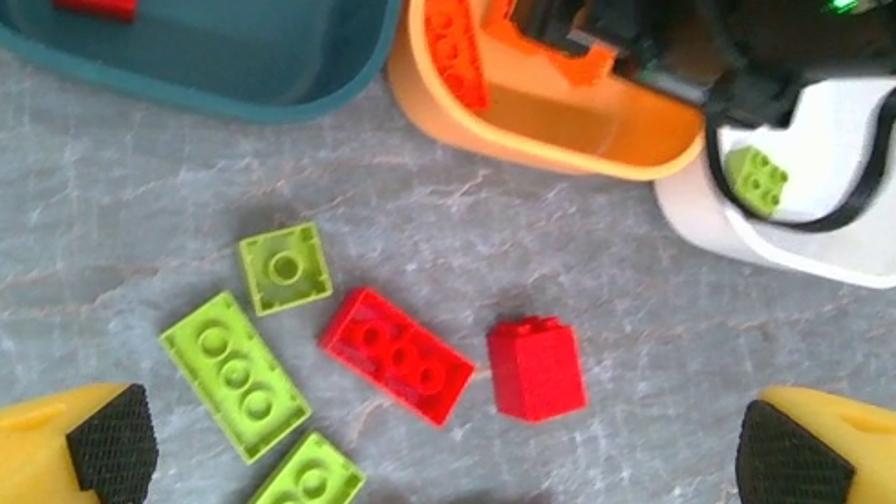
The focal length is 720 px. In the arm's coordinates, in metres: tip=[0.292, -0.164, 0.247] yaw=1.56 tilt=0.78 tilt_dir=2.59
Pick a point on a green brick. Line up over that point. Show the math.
Green brick: pixel (224, 358)
Going straight down, the gripper lands at: (202, 342)
Offset right in the image ≈ 0.009 m
Offset up in the image ≈ -0.007 m
Image right, in the arm's axes = (cos(yaw), sin(yaw)) = (cos(1.56), sin(1.56)) = (0.011, 1.000)
Image up, in the arm's axes = (-sin(yaw), cos(yaw)) = (-1.000, 0.011)
Move = offset right · image right + offset up · image up = 0.009 · (0.011, 1.000) + (-0.007) · (-1.000, 0.011) = (0.007, 0.009) m
Target = tip + move = (0.292, -0.164) + (0.007, 0.009) = (0.299, -0.155) m
Length of the move = √(0.007² + 0.009²) = 0.011 m
Already lined up (within 0.02 m)? 0.011 < 0.02, so yes
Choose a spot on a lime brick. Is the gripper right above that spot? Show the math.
Lime brick: pixel (286, 267)
Going straight down, the gripper lands at: (202, 342)
Offset right in the image ≈ 0.032 m
Offset up in the image ≈ 0.030 m
Image right, in the arm's axes = (cos(yaw), sin(yaw)) = (cos(1.56), sin(1.56)) = (0.011, 1.000)
Image up, in the arm's axes = (-sin(yaw), cos(yaw)) = (-1.000, 0.011)
Move = offset right · image right + offset up · image up = 0.032 · (0.011, 1.000) + 0.030 · (-1.000, 0.011) = (-0.030, 0.032) m
Target = tip + move = (0.292, -0.164) + (-0.030, 0.032) = (0.262, -0.132) m
Length of the move = √((-0.030)² + 0.032²) = 0.044 m
Lined up (within 0.02 m)? 0.044 ≥ 0.02, so no
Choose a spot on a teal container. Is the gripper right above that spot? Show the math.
Teal container: pixel (273, 35)
Going straight down, the gripper lands at: (202, 342)
Offset right in the image ≈ 0.026 m
Offset up in the image ≈ 0.136 m
Image right, in the arm's axes = (cos(yaw), sin(yaw)) = (cos(1.56), sin(1.56)) = (0.011, 1.000)
Image up, in the arm's axes = (-sin(yaw), cos(yaw)) = (-1.000, 0.011)
Move = offset right · image right + offset up · image up = 0.026 · (0.011, 1.000) + 0.136 · (-1.000, 0.011) = (-0.136, 0.027) m
Target = tip + move = (0.292, -0.164) + (-0.136, 0.027) = (0.156, -0.137) m
Length of the move = √((-0.136)² + 0.027²) = 0.139 m
Lined up (within 0.02 m)? 0.139 ≥ 0.02, so no
